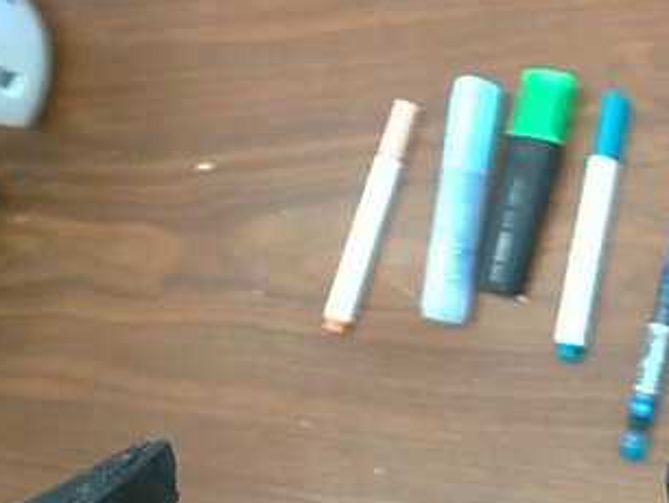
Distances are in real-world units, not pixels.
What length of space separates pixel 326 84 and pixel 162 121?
0.116 m

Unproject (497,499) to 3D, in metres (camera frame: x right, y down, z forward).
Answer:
(0.075, 0.115, 0.384)

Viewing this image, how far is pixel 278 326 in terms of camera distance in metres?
0.469

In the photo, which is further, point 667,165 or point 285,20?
point 285,20

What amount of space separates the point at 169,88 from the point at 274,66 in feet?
0.252

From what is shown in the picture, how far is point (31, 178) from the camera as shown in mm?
597

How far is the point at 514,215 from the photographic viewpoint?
396mm

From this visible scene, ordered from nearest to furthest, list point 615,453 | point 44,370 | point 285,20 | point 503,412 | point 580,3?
point 615,453 < point 503,412 < point 580,3 < point 285,20 < point 44,370

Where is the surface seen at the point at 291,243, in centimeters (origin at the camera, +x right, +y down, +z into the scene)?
(-2.2, -0.3, 47.6)

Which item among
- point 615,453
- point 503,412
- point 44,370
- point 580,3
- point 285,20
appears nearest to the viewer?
point 615,453

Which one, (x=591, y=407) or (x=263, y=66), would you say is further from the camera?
(x=263, y=66)

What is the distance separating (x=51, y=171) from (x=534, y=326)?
1.140ft

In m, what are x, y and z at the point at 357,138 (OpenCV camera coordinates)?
(0.013, -0.059, 0.469)

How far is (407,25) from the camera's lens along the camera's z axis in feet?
1.535

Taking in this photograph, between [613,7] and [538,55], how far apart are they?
4.0cm

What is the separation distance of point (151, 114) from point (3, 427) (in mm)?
220

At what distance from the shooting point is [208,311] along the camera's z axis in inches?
19.51

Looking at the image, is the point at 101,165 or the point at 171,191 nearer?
the point at 171,191

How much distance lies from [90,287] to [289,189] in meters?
0.151

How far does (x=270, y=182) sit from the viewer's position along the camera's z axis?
49.3 cm

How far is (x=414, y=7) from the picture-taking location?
0.468 metres

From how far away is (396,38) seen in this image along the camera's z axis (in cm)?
47.0

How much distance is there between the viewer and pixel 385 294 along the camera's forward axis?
439 mm
